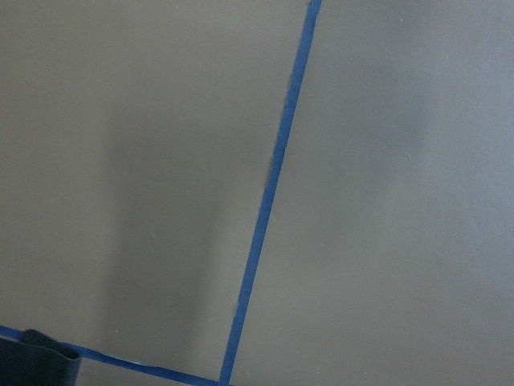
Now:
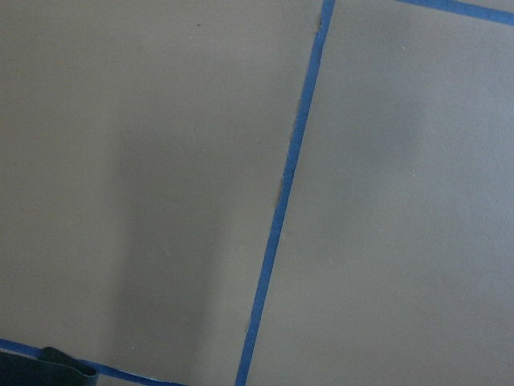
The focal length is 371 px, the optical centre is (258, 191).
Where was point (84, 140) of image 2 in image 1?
[66, 115]
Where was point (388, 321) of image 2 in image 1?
[380, 306]
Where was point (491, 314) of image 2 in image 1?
[487, 300]
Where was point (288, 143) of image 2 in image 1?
[279, 120]
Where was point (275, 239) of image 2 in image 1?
[264, 220]
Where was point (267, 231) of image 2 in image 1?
[256, 212]
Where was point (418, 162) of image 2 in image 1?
[414, 141]
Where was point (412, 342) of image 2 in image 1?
[405, 329]
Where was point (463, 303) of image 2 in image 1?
[458, 289]
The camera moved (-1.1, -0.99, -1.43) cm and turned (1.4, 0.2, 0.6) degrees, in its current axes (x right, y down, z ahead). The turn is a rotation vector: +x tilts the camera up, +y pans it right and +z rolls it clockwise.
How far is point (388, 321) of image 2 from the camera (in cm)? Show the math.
Match in image 1: (380, 306)
Lens distortion: small
Without the rotation = (380, 306) rotated by (-1.4, -0.2, -0.6) degrees = (381, 315)
Disparity in x = 381 - 388 = -7 px, too small to triangulate
Depth ≈ 34.4 cm
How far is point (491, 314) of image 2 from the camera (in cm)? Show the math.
Match in image 1: (487, 300)
Lens distortion: small
Without the rotation = (487, 300) rotated by (-1.4, -0.2, -0.6) degrees = (488, 307)
Disparity in y = 307 - 314 = -7 px, too small to triangulate
Depth ≈ 33.9 cm
